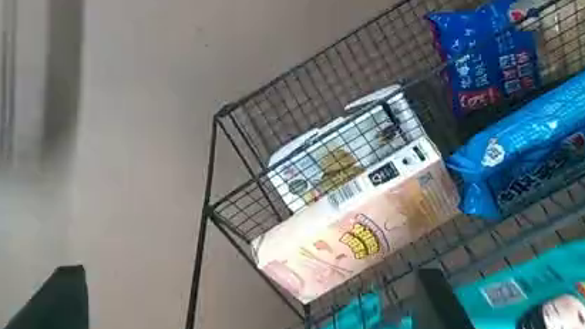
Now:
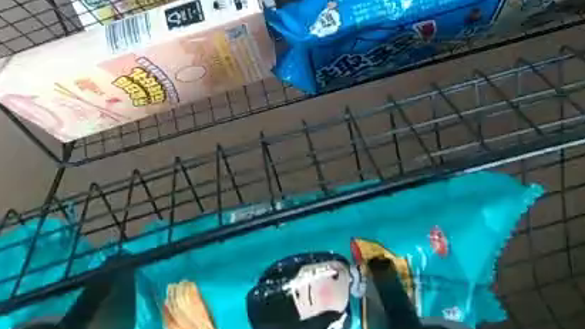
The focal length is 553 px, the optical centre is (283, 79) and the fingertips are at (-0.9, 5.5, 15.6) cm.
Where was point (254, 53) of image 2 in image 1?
[441, 194]
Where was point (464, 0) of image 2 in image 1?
out of view
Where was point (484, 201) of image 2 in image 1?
out of view
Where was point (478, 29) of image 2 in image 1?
out of view
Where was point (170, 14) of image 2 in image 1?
[372, 176]
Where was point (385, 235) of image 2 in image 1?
out of view
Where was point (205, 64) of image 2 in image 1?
[406, 211]
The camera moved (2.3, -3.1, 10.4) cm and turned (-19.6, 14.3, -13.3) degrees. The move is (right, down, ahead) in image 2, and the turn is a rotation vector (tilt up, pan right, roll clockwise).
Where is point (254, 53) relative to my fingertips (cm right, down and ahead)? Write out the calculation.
Same point in image 1: (441, 194)
Lens distortion: small
Corrected for the turn = (441, 194) rotated by (19.6, -14.3, 13.3) degrees = (290, 19)
Shift in x = 290 - 254 = 36 px
Pixels from centre = 290 - 283 = 7 px
Depth = (focal length * move right - pixels from centre * move ahead) / shift = (553 * 2.3 - 7 * 10.4) / 36 = (1271.9 - 72.8) / 36 = 1199.1 / 36 = 33.3 cm
Right of the camera = (x - centre x) * depth / focal length = (254 - 283) * 33.3 / 553 = -1.7 cm
Down from the camera = (y - centre y) * depth / focal length = (53 - 79) * 33.3 / 553 = -1.6 cm
Offset = (right, down, depth) - fingertips = (-1.7, -1.6, 33.3) - (-0.9, 5.5, 15.6) = (-0.8, -7.1, 17.7) cm
Would closing now pinch that exact spot? no
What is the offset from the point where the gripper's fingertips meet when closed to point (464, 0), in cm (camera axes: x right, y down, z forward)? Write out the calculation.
Same point in image 1: out of view, so can't triangulate
Depth ≈ 30.1 cm
Right of the camera = (x - centre x) * depth / focal length = (464 - 283) * 30.1 / 553 = 9.9 cm
Down from the camera = (y - centre y) * depth / focal length = (0 - 79) * 30.1 / 553 = -4.3 cm
Offset = (right, down, depth) - fingertips = (9.9, -4.3, 30.1) - (-0.9, 5.5, 15.6) = (10.8, -9.8, 14.5) cm
Would closing now pinch that exact spot? no
